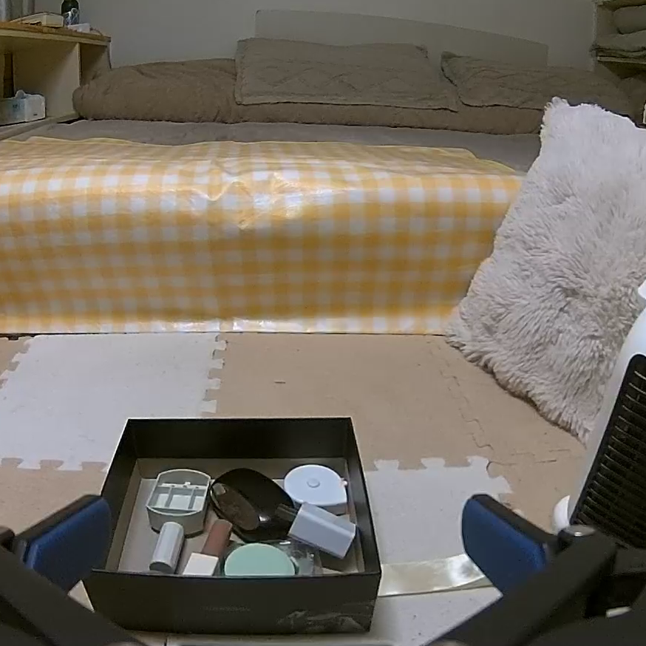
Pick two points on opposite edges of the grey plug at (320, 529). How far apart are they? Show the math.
True size ≈ 4.7 cm
Endpoints: (295, 519), (352, 542)
Apparent size = √((352 − 295)² + (542 − 519)²) = 61 px
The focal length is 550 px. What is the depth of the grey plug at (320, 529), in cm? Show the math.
Distance = focal length × true size / apparent size = 550 × 4.7 / 61 = 42.4 cm
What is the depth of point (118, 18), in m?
1.74
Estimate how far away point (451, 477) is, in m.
0.51
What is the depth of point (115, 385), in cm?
65.3
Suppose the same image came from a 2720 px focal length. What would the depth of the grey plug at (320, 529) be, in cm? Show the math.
Distance = focal length × true size / apparent size = 2720 × 4.7 / 61 = 209.6 cm
